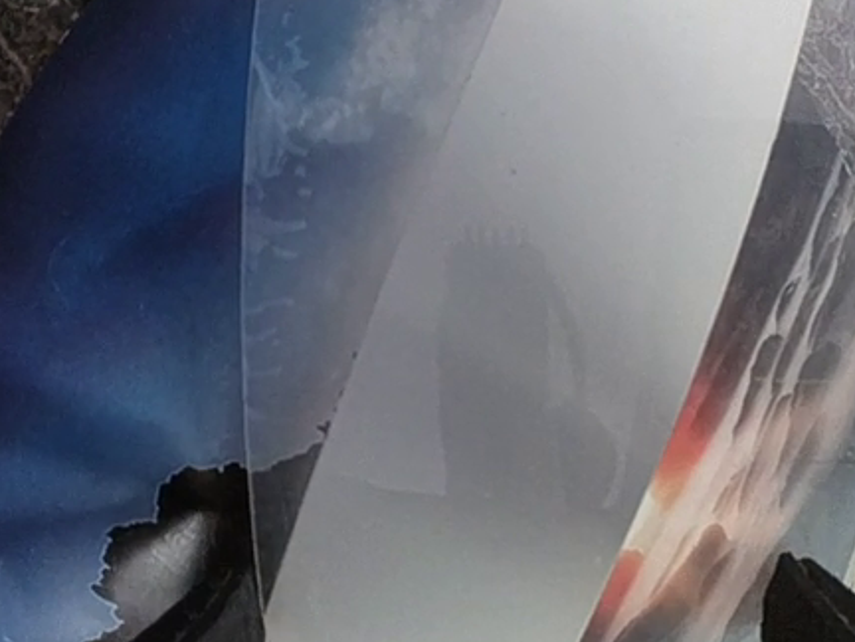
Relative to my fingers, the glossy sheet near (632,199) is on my right.
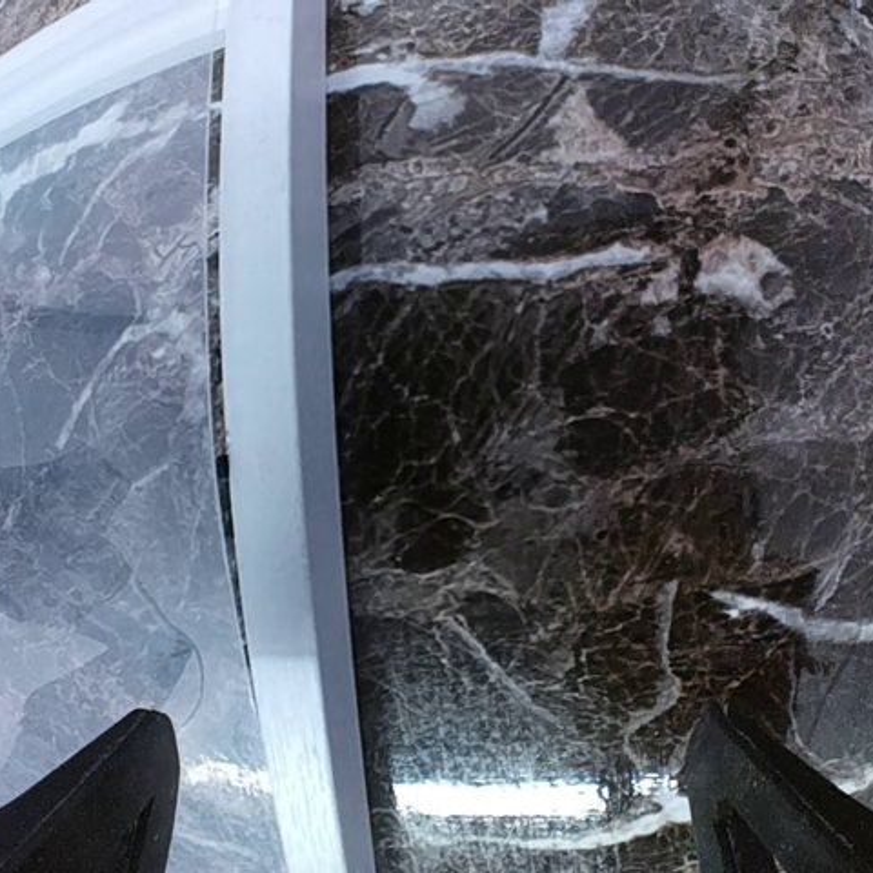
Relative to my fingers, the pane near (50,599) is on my left.
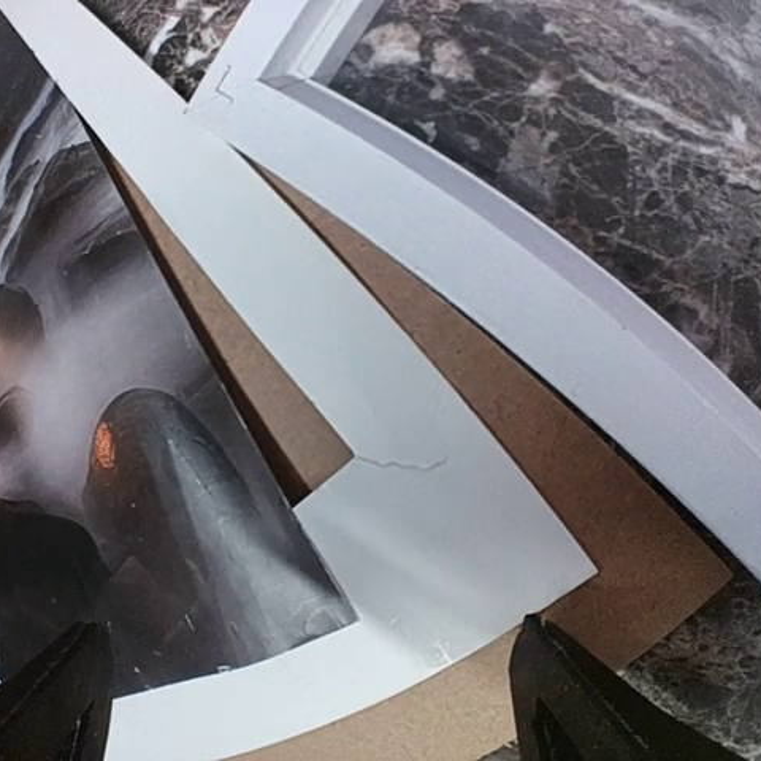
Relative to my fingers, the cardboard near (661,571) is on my right.
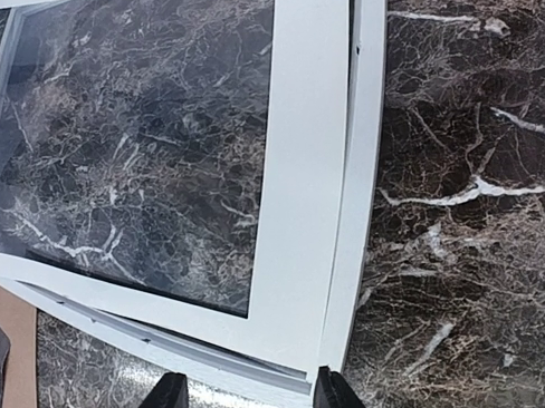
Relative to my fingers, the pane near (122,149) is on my left.
